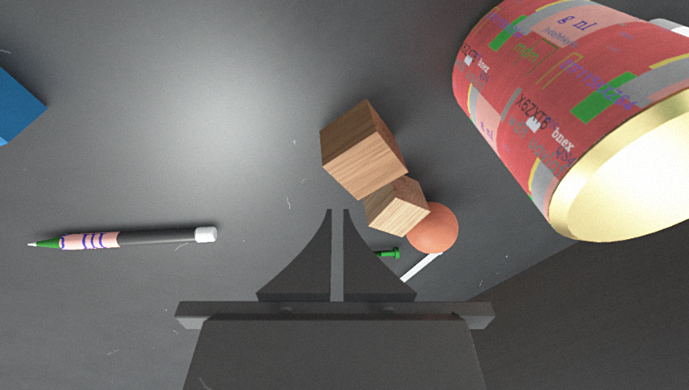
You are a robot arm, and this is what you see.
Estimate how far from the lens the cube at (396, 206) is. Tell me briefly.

That's 21.4 cm.

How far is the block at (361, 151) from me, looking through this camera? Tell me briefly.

Around 17.2 cm.

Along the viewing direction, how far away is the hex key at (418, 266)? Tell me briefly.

Its depth is about 32.7 cm.

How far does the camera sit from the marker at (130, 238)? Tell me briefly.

Depth: 24.2 cm.

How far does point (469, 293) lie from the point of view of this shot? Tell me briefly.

39.9 cm, roughly.

